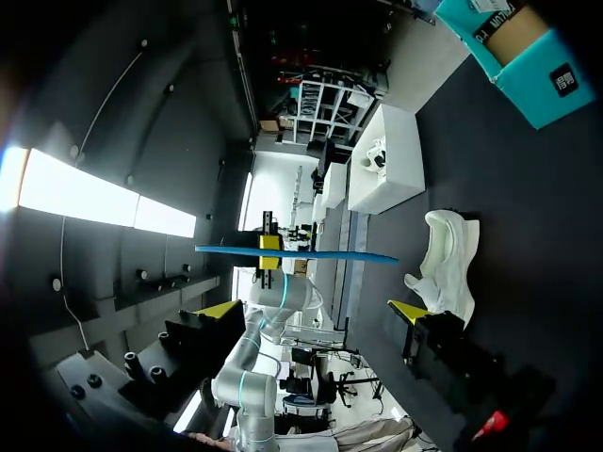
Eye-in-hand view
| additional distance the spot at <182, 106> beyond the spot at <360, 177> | 4.7 ft |
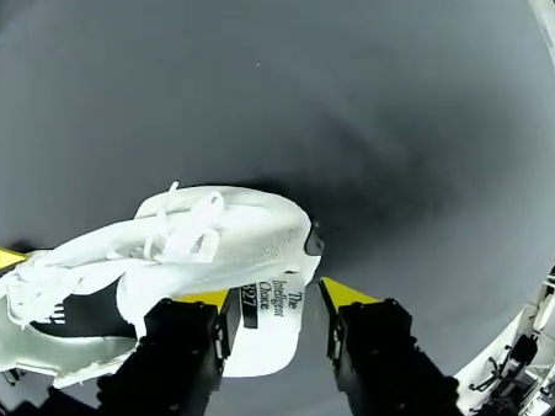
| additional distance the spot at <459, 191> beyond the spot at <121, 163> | 0.2 ft |
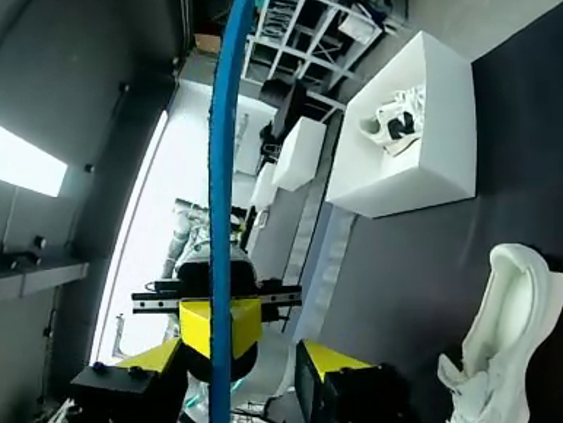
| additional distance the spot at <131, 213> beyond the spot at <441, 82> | 12.7 ft |
